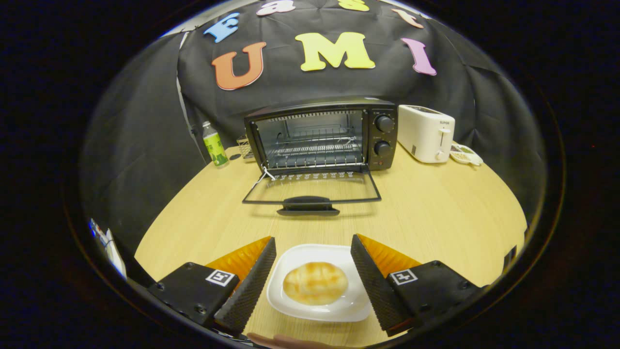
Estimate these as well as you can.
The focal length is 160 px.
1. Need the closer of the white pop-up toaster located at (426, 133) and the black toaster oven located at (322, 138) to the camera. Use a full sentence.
In the comparison between the white pop-up toaster located at (426, 133) and the black toaster oven located at (322, 138), the closer to the camera is the white pop-up toaster.
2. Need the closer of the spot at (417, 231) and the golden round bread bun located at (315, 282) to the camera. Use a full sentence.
In the comparison between the spot at (417, 231) and the golden round bread bun located at (315, 282), the closer to the camera is the golden round bread bun located at (315, 282).
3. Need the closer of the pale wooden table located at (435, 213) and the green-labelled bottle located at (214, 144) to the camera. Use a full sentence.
In the comparison between the pale wooden table located at (435, 213) and the green-labelled bottle located at (214, 144), the closer to the camera is the pale wooden table.
